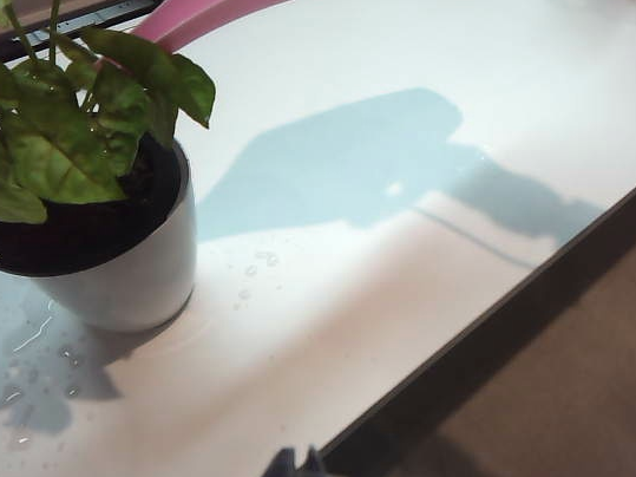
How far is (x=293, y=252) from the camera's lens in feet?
1.568

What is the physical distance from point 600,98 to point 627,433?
0.786 metres

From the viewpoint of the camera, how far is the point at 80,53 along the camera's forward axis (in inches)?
11.02

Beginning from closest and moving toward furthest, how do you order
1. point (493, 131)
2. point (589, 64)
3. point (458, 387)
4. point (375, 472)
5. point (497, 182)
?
point (497, 182) → point (493, 131) → point (589, 64) → point (375, 472) → point (458, 387)

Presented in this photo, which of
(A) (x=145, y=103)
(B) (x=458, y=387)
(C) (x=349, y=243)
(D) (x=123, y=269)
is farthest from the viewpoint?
(B) (x=458, y=387)

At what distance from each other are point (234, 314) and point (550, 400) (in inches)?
36.15

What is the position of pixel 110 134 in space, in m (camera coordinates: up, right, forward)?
(0.051, -0.102, 0.273)

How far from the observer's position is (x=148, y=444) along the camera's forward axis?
1.231 ft

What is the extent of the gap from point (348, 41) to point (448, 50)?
0.125 m

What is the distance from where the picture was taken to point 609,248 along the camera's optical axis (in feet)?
4.456

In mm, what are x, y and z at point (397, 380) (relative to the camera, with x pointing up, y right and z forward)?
(-109, 60, 403)

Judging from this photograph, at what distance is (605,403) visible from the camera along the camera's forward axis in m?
1.106

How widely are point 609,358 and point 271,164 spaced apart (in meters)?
1.003

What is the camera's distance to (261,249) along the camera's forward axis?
1.573ft

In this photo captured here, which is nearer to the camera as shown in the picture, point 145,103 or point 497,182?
point 145,103

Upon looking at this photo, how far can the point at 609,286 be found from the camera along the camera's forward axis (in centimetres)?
128.8

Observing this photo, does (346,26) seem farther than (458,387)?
No

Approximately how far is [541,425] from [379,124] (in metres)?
0.811

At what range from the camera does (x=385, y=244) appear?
48.4cm

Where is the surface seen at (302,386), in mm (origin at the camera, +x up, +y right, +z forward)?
(-111, -11, 401)

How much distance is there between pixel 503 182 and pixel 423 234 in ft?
0.367

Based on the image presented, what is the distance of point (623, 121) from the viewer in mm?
595

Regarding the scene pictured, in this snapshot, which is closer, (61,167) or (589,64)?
(61,167)
